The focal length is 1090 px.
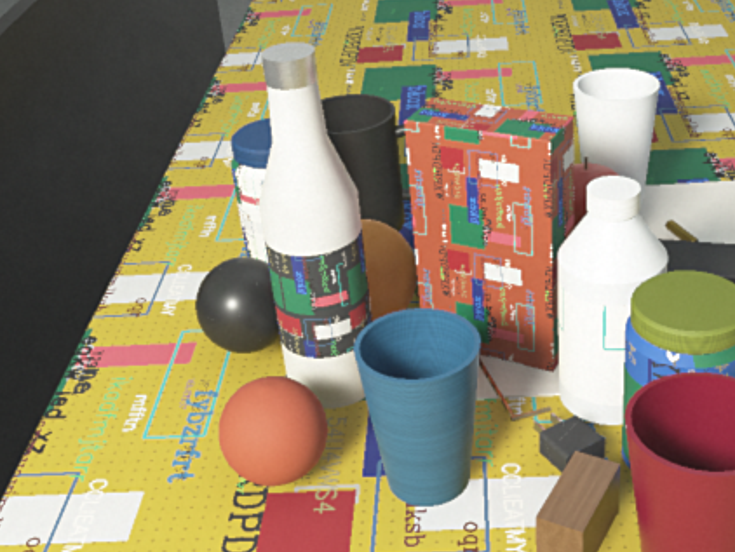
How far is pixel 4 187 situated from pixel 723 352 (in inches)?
29.73

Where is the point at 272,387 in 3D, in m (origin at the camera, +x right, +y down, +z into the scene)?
(-0.054, 0.063, 0.628)

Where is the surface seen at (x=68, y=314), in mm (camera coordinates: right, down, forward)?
(-330, 42, 1227)

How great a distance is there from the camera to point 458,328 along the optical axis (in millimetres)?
611

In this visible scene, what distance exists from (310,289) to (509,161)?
142 mm

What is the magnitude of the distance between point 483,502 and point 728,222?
1.194 ft

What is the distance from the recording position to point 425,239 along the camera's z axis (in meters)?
0.71

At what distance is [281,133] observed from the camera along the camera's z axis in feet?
2.05

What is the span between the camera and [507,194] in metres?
0.66

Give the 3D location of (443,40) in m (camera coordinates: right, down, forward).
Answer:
(0.089, -0.276, 1.268)

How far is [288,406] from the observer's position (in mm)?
620

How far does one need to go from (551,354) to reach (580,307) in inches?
3.27

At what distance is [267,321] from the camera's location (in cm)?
73.4

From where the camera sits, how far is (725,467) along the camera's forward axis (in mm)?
559

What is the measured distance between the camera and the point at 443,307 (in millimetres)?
732

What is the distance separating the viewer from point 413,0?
1.41 metres
